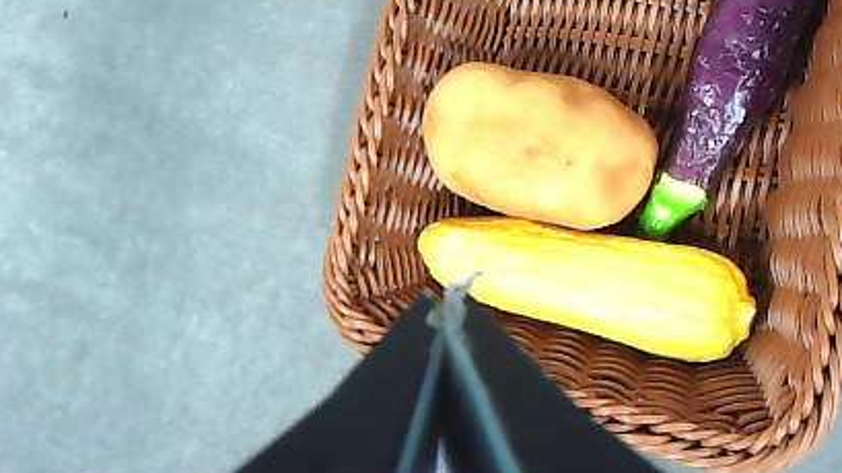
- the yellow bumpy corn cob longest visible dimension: 13 centimeters
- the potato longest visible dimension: 9 centimeters
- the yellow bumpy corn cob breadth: 4 centimeters
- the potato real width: 6 centimeters
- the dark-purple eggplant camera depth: 34 centimeters
